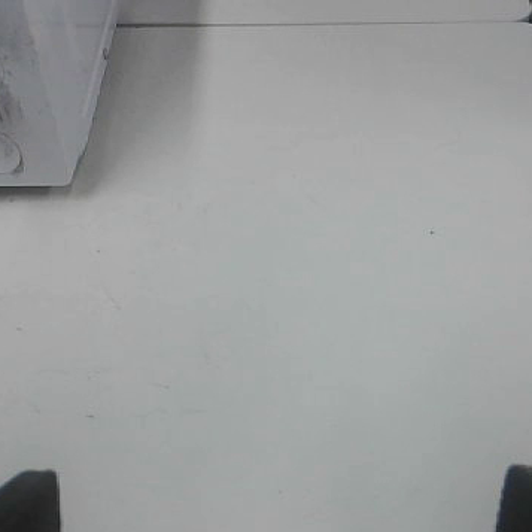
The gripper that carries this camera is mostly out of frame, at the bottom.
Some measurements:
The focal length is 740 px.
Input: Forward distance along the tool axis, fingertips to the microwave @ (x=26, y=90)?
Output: 38.1 cm
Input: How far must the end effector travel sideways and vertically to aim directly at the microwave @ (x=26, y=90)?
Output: left: 14.6 cm / up: 4.5 cm
